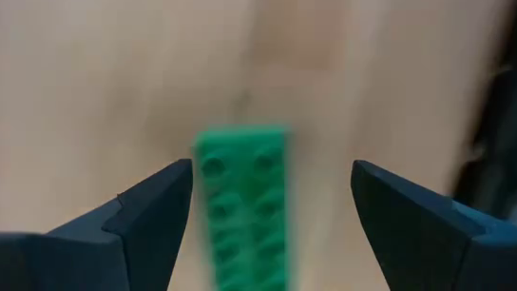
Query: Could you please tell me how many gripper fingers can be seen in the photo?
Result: Two gripper fingers can be seen.
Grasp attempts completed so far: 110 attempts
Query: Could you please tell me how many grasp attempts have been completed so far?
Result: So far, 110 attempts have been completed.
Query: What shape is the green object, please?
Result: Rectangular, with round bumps
Query: how far should the hand go to the side and up or down to be in front of the green block at x=243, y=205
Result: Correction is 0.9 centimeters left and 1.5 centimeters down.
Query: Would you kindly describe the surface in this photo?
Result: A light beige, wood-like surface
